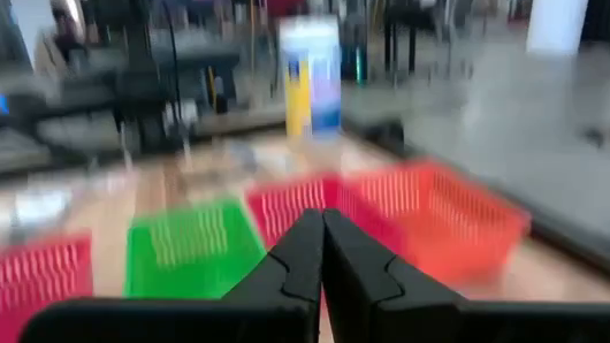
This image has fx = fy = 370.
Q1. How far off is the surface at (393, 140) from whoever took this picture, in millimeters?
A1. 651

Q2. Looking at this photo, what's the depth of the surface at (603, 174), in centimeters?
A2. 240.7

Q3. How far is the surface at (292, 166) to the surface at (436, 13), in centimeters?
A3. 533.0

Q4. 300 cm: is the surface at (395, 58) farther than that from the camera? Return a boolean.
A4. True

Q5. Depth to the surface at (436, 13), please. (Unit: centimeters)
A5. 513.0

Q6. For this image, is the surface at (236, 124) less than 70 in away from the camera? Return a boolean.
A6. True

